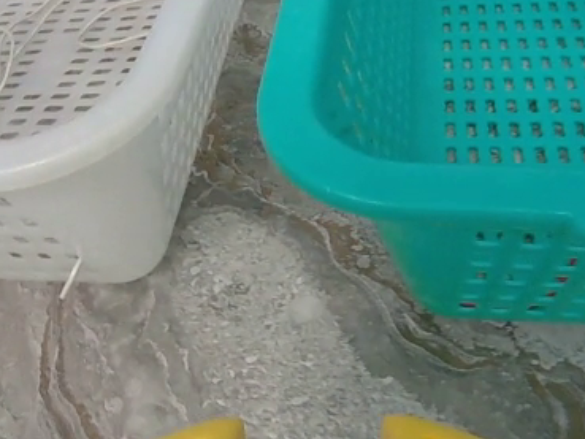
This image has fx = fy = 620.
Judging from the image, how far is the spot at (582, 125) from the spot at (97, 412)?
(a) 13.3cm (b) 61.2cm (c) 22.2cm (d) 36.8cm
c
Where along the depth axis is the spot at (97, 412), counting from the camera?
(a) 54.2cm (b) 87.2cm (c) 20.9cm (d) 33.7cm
c
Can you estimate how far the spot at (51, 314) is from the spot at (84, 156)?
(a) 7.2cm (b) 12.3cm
b
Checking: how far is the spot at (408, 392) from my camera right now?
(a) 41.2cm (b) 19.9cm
b
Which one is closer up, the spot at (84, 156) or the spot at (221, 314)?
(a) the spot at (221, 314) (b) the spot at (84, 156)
b
